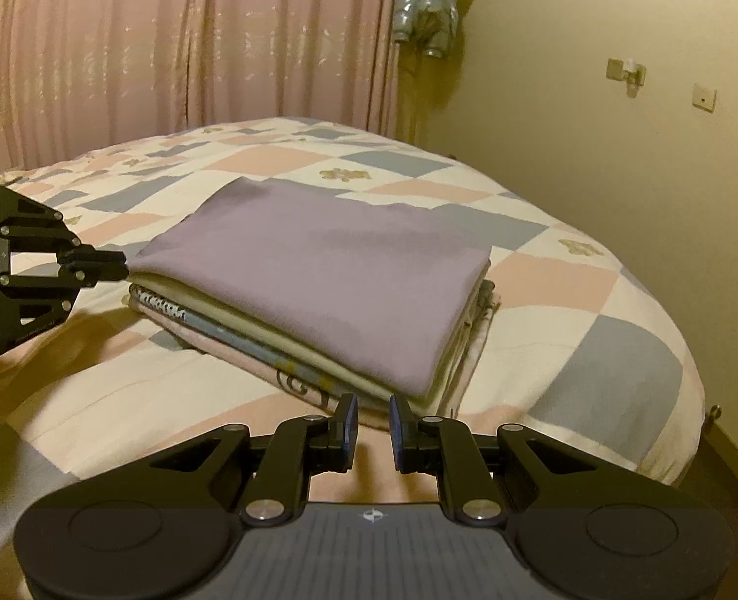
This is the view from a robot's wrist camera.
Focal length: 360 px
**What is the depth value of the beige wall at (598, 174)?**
52.6 inches

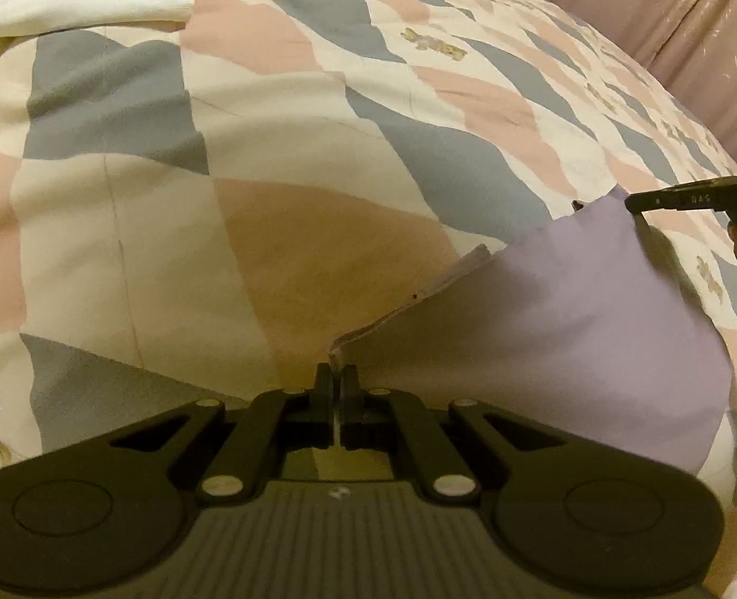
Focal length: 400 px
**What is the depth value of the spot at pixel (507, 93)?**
15.5 inches

